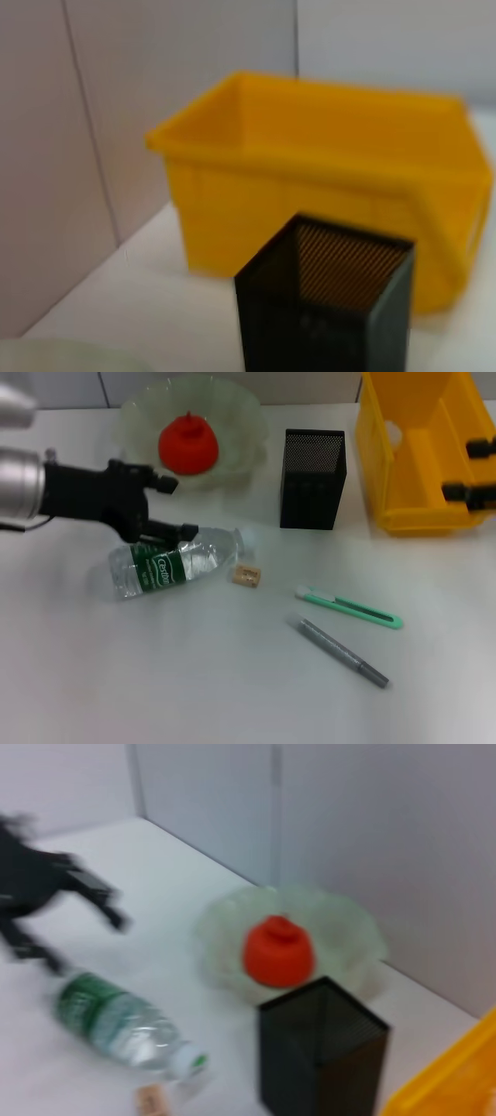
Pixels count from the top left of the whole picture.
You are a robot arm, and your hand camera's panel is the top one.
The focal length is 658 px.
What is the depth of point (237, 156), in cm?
41.2
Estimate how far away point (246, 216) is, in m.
0.447
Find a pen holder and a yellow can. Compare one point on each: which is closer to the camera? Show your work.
Pen holder: pixel (327, 335), depth ≈ 31.3 cm
Yellow can: pixel (316, 162), depth ≈ 40.0 cm
Comparison: 31.3 < 40.0
Closer: pen holder
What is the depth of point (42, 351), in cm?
36.2
